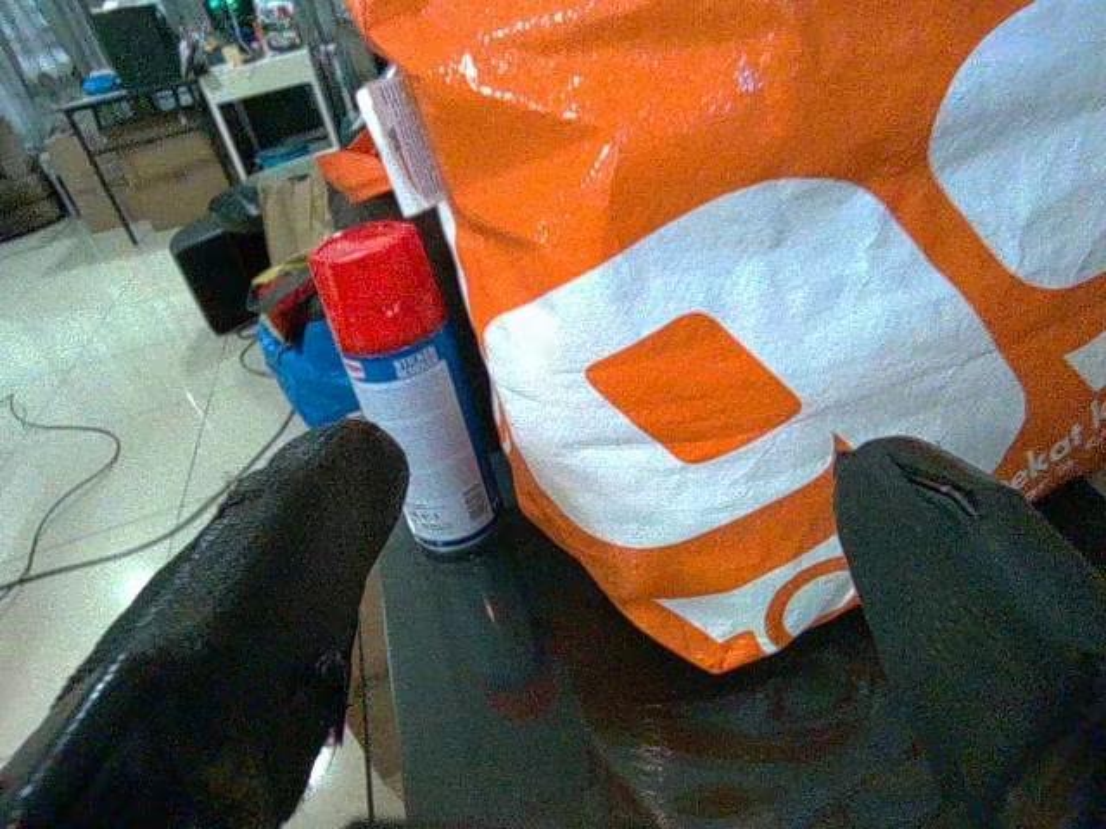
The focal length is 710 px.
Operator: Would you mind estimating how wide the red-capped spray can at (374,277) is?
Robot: 0.058 meters
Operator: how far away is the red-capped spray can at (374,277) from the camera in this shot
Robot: 0.340 meters
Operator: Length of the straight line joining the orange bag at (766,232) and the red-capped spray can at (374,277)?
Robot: 0.192 meters
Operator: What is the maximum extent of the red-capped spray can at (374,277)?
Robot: 0.199 meters
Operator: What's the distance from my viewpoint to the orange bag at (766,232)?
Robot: 0.230 meters
